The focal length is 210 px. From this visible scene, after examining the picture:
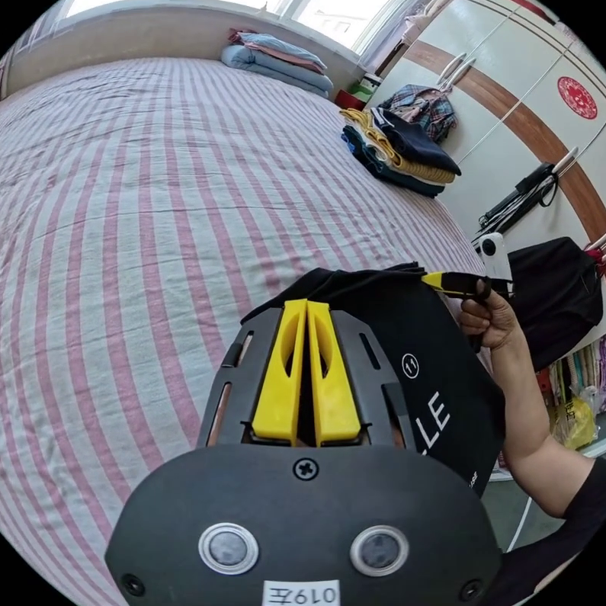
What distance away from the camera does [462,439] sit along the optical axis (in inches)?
7.99

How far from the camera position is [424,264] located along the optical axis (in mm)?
387

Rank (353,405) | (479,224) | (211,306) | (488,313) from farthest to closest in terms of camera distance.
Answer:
(479,224)
(488,313)
(211,306)
(353,405)

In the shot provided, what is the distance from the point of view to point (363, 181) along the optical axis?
0.45 metres

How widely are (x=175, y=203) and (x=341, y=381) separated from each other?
0.24 metres

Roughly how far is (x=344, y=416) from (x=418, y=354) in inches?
8.50

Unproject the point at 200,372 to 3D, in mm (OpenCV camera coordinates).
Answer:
(-76, 52, 145)

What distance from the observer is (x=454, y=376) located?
247 millimetres

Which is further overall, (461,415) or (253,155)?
(253,155)

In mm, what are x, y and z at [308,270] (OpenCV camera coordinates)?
(6, -37, 242)

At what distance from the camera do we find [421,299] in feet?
0.92

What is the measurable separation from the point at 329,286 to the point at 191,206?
176 mm

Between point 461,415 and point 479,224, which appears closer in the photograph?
point 461,415

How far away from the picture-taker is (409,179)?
1.793 feet

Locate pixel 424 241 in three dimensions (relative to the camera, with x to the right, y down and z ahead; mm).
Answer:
(281, -142, 441)

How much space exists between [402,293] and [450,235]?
1.555ft

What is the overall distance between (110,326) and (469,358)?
443mm

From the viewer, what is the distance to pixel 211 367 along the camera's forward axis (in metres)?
0.15

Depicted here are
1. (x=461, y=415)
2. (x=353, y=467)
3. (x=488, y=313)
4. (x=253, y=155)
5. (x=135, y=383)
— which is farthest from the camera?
(x=253, y=155)

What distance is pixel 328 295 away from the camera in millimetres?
207

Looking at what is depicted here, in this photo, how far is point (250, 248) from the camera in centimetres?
21.6

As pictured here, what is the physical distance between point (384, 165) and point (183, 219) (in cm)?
53.4

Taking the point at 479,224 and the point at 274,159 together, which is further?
the point at 479,224
